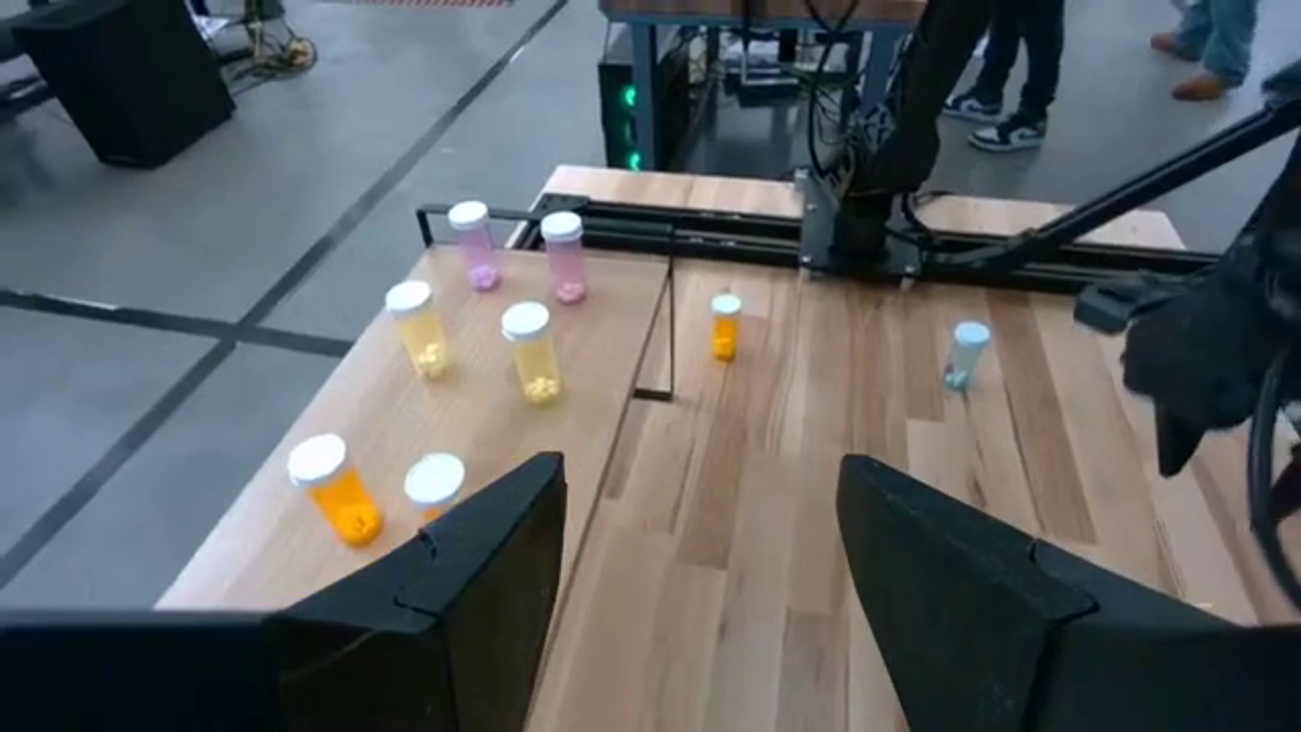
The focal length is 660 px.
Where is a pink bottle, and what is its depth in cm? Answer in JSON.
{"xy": [562, 224], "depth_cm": 43.9}
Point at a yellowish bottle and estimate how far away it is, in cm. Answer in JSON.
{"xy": [322, 474], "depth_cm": 29.6}
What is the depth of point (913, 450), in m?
0.538
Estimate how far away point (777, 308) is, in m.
0.670
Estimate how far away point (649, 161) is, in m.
1.832
